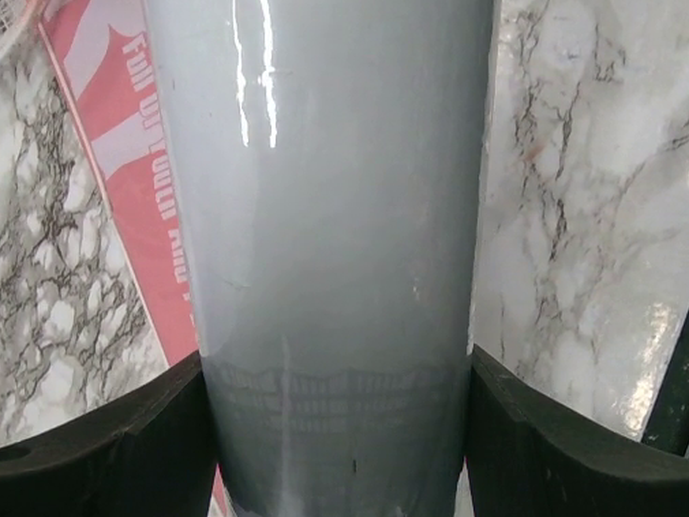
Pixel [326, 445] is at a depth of 0.10 meters.
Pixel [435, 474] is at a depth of 0.11 meters.
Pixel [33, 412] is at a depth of 0.38 meters.
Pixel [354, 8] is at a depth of 0.08 meters.
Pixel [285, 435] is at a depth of 0.10 meters.
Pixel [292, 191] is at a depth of 0.08 meters.
